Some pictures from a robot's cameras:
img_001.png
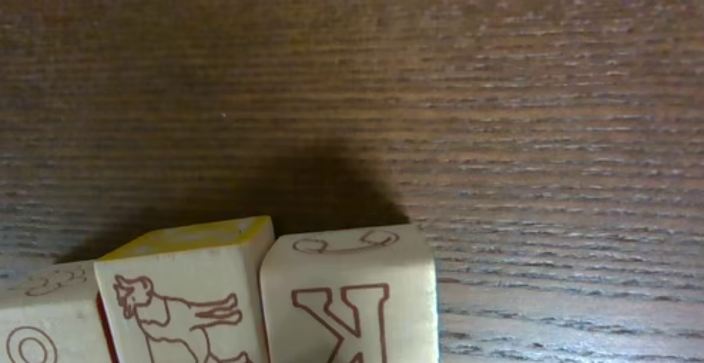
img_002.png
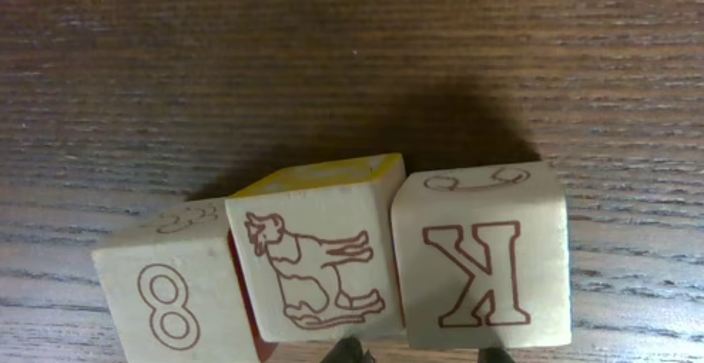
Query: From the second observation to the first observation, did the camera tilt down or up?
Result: Up.
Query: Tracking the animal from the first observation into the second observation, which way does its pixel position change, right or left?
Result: Right.
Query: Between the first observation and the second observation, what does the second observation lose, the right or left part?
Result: Right.
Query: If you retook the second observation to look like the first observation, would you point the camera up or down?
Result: Up.
